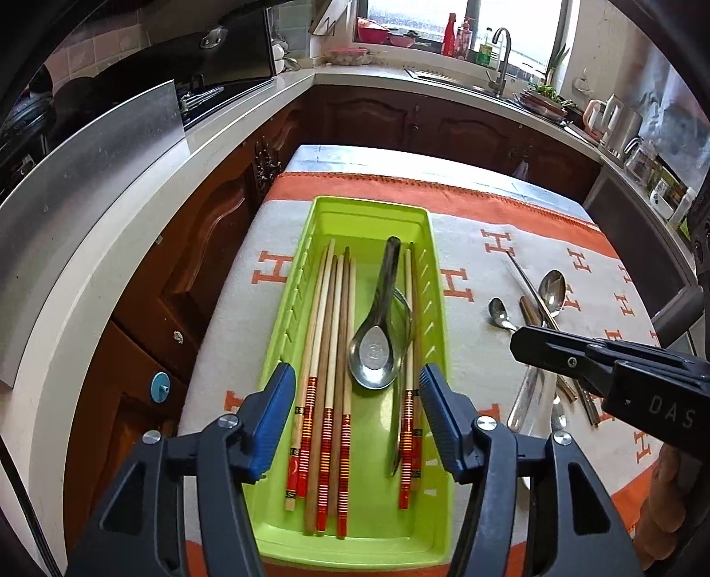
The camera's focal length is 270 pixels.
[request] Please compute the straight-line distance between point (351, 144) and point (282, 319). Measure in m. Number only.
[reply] 0.803
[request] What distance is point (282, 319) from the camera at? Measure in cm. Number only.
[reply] 18.1
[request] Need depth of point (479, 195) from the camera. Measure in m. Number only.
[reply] 0.380
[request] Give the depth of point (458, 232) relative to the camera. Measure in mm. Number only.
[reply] 318
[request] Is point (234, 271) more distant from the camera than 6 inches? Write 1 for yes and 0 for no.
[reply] 1
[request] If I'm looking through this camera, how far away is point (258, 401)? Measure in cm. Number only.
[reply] 9.0
